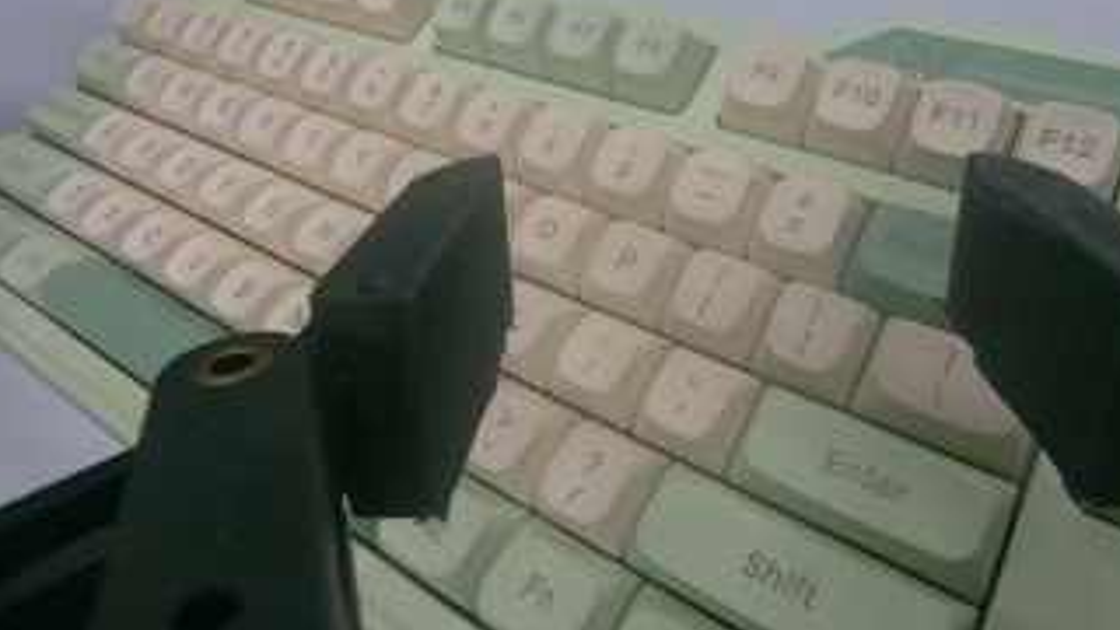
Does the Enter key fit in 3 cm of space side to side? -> yep
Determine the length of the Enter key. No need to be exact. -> roughly 4 cm
